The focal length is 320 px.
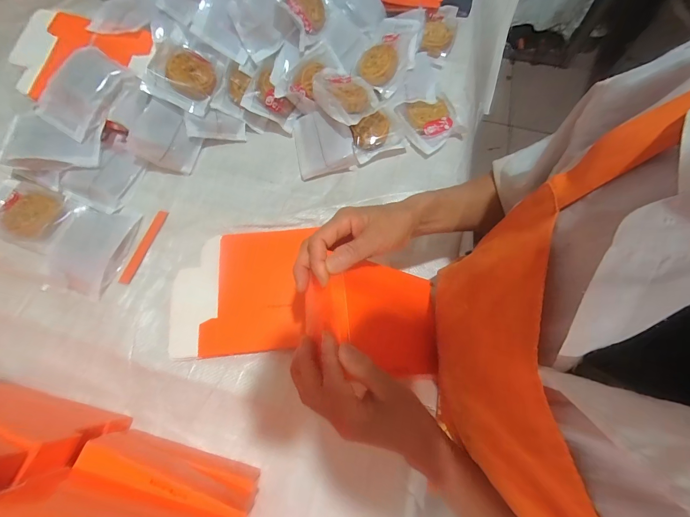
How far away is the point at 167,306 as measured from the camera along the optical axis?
0.44 metres

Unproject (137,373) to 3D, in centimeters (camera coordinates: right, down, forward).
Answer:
(-26.8, 14.9, 41.0)

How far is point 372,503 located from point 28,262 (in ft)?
1.83

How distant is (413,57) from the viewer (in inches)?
21.16

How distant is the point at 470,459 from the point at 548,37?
179.8 cm

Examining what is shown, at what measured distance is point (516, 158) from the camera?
13.80 inches

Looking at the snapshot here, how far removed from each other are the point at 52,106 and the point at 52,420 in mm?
438

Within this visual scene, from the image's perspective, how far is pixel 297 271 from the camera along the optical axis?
11.64 inches

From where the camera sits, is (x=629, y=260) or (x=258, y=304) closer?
(x=629, y=260)

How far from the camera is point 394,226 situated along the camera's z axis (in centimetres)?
29.0

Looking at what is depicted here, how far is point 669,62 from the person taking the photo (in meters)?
0.18

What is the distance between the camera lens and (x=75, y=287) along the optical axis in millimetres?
434

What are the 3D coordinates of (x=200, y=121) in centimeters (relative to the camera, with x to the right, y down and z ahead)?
(-22.2, -21.1, 48.9)

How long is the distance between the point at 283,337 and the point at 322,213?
19.0cm

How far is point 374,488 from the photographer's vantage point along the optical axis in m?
0.38

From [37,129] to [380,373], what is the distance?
0.59 meters

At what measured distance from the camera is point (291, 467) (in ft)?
1.26

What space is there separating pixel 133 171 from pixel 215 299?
0.25m

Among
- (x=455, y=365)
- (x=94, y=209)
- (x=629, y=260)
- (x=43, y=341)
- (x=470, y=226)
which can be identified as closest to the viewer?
(x=629, y=260)

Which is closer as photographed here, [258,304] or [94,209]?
[258,304]

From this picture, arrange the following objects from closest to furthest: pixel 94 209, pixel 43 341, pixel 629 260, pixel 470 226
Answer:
pixel 629 260, pixel 470 226, pixel 43 341, pixel 94 209

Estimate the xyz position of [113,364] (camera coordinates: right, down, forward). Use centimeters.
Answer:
(-30.0, 13.8, 41.3)
